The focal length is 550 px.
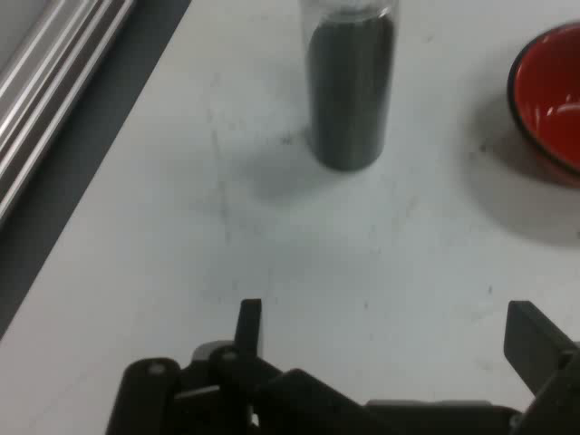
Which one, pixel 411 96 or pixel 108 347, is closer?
pixel 108 347

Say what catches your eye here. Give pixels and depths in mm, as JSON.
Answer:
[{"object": "bowl", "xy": [547, 99], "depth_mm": 463}, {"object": "jar", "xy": [351, 85], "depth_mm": 375}]

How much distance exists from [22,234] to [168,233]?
0.525 feet

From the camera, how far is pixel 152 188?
1.538 ft

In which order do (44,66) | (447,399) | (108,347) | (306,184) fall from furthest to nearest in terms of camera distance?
(44,66), (306,184), (108,347), (447,399)

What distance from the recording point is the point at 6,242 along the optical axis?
0.508 meters

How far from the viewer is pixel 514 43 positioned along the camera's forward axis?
508mm

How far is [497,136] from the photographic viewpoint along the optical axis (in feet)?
1.522

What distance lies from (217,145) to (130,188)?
0.273 ft

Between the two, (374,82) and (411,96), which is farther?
(411,96)

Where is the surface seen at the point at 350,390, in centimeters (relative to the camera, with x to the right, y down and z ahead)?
(4.1, 12.0, 38.2)

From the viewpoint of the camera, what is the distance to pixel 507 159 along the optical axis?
45.3 centimetres

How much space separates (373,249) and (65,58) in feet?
1.230

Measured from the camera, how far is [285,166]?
46.8 cm

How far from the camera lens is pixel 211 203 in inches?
18.02

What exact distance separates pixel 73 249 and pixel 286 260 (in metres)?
0.175

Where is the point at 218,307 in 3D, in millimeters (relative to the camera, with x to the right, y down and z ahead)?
(-54, 69, 417)

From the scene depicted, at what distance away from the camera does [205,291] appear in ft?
1.390
